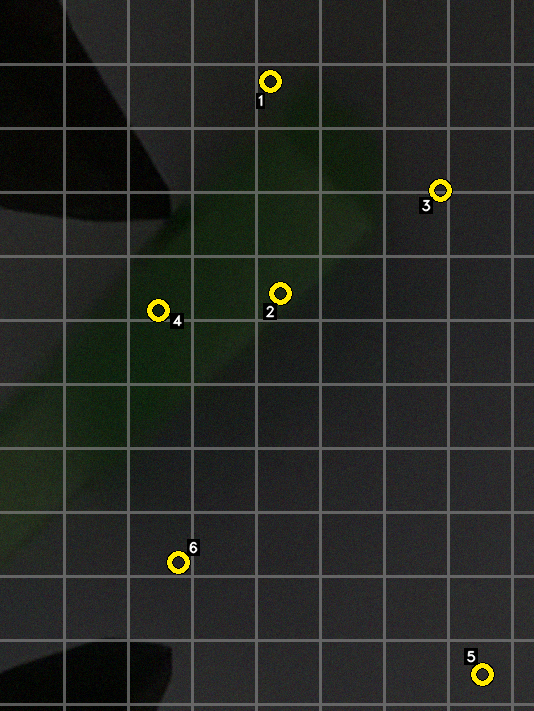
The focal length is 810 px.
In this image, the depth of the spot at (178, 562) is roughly 12.1 cm.
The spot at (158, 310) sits 9.4 cm from the camera.
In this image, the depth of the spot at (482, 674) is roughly 9.6 cm.
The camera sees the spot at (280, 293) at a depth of 8.9 cm.
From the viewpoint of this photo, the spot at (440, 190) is 9.1 cm away.
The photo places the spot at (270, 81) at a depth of 10.1 cm.
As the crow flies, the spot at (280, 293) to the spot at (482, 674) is 5.2 cm.
